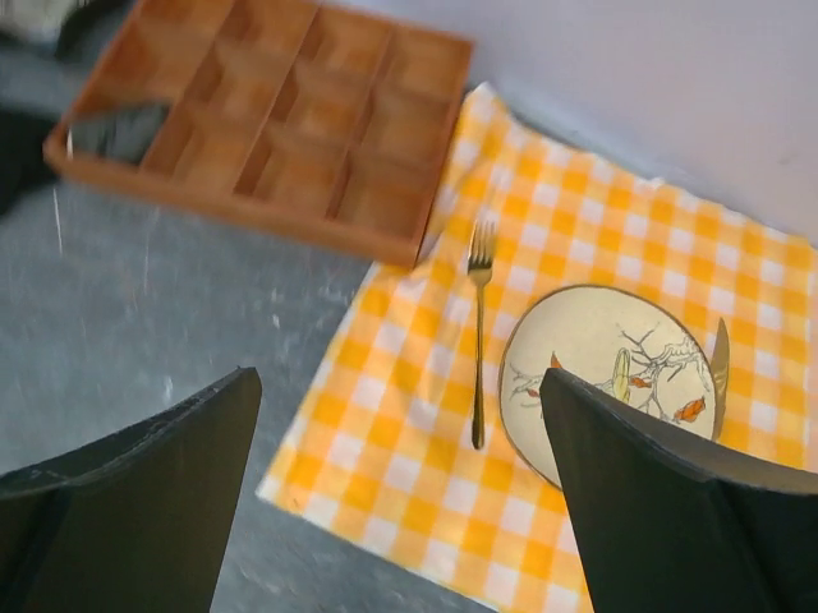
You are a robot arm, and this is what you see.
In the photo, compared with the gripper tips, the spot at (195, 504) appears lower.
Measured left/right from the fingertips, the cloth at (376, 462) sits 0.022m left.
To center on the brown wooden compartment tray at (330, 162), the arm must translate left.
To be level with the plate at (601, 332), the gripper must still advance 0.201m.
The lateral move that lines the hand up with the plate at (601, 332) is 0.184m right.
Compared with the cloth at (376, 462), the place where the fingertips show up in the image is higher.
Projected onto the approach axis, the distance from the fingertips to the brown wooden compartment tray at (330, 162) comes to 0.350m.
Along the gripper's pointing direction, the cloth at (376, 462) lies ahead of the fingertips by 0.090m.
